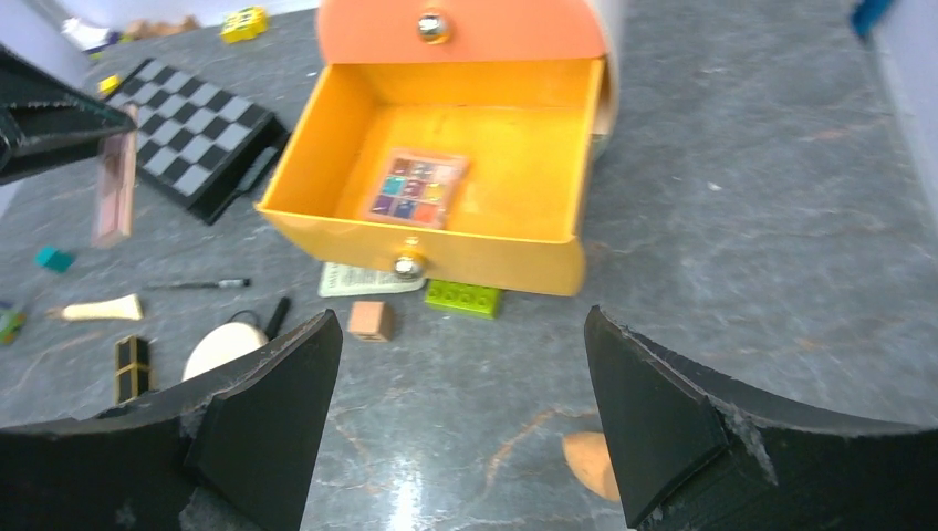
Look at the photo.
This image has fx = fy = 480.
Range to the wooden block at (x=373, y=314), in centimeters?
Roughly 43.4 centimeters.
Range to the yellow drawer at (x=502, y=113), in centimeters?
Roughly 41.0 centimeters.
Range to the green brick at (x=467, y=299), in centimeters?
Roughly 42.9 centimeters.
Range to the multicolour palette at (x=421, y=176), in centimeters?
Roughly 39.7 centimeters.
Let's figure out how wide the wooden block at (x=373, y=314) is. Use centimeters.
Around 4.0 centimeters, I'd say.
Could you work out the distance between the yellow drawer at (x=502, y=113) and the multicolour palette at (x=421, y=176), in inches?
3.5 inches
